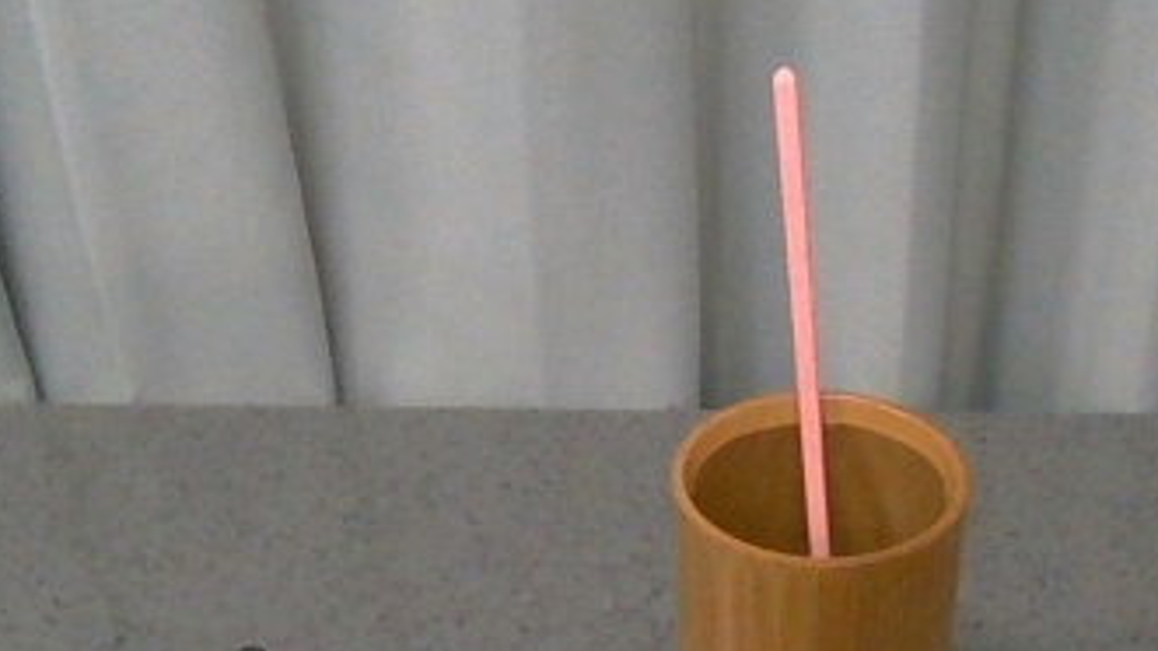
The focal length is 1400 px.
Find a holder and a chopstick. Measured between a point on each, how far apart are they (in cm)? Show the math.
Holder: at (820, 645), depth ≈ 36.3 cm
Chopstick: at (799, 309), depth ≈ 41.0 cm
Gap in the image plane ≈ 9.0 cm
Depth gap = 41.0 − 36.3 = 4.7 cm
Distance = √(gap in the image plane² + depth gap²) = √(9.0² + 4.7²) = 10.2 cm
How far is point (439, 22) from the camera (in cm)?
57.0
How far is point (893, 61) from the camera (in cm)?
57.2
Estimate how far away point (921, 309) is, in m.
0.635
